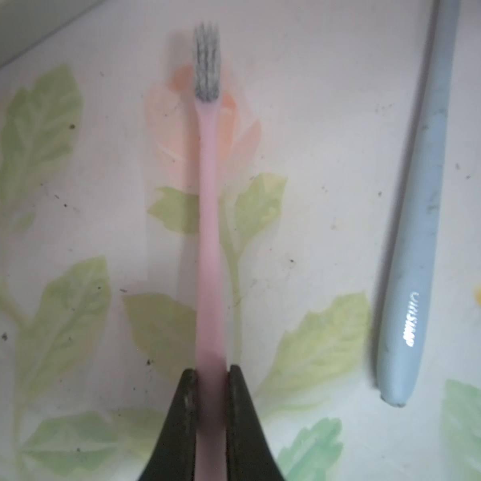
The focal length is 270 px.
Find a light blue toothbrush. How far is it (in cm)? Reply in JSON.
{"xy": [409, 289], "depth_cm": 10.0}
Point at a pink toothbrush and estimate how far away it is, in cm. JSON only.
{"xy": [211, 329], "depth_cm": 10.5}
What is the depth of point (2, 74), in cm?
10.4
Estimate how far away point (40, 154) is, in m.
0.10
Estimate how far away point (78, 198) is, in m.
0.10
